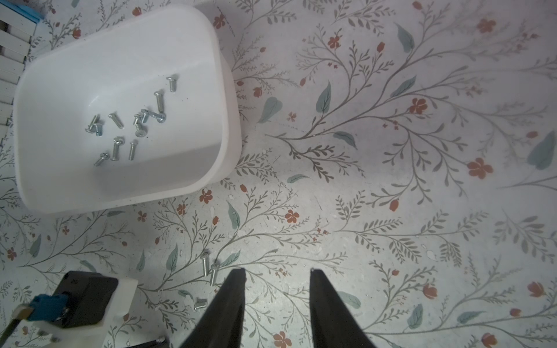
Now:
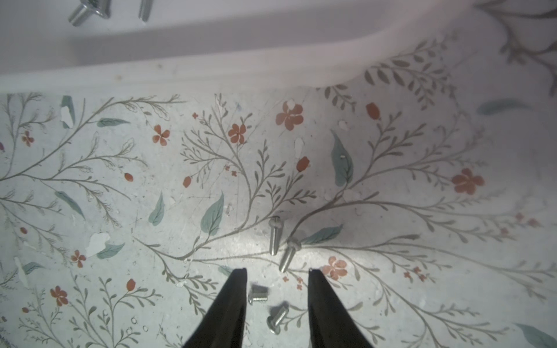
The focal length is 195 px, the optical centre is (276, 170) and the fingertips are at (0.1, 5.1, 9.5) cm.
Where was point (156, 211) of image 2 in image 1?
[140, 262]
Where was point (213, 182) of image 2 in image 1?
[171, 238]
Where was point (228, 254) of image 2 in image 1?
[183, 281]
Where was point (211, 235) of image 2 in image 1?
[172, 271]
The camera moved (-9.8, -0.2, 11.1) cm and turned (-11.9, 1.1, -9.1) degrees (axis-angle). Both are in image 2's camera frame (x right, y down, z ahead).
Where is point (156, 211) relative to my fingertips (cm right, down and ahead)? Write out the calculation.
In image 1: (140, 262)
Lens distortion: small
Without the rotation = (140, 262) rotated by (11.9, -1.1, 9.1) degrees = (134, 196)
Parallax in x = 134 - 156 = -22 px
Pixels from centre = 134 - 276 = -142 px
Depth = (focal length * move right - pixels from centre * move ahead) / parallax = (195 * (-9.8) - (-142) * 11.1) / (-22) = (-1911 - (-1576.2)) / (-22) = -334.8 / (-22) = 15.2 cm
Right of the camera ≈ -9.3 cm
Down from the camera ≈ 3.0 cm
Offset = (right, down, depth) - fingertips = (-9.3, 3.0, 15.2) - (0.1, 5.1, 9.5) = (-9.4, -2.1, 5.7) cm
Would closing now pinch that exact spot? no
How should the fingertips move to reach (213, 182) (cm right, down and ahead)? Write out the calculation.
In image 1: (171, 238)
Lens distortion: small
Without the rotation = (171, 238) rotated by (11.9, -1.1, 9.1) degrees = (164, 179)
Parallax in x = 164 - 213 = -49 px
Pixels from centre = 164 - 276 = -112 px
Depth = (focal length * move right - pixels from centre * move ahead) / parallax = (195 * (-9.8) - (-112) * 11.1) / (-49) = (-1911 - (-1243.2)) / (-49) = -667.8 / (-49) = 13.6 cm
Right of the camera = (x - centre x) * depth / focal length = (213 - 276) * 13.6 / 195 = -4.4 cm
Down from the camera = (y - centre y) * depth / focal length = (182 - 170) * 13.6 / 195 = 0.8 cm
Offset = (right, down, depth) - fingertips = (-4.4, 0.8, 13.6) - (0.1, 5.1, 9.5) = (-4.5, -4.3, 4.1) cm
Would closing now pinch that exact spot? no
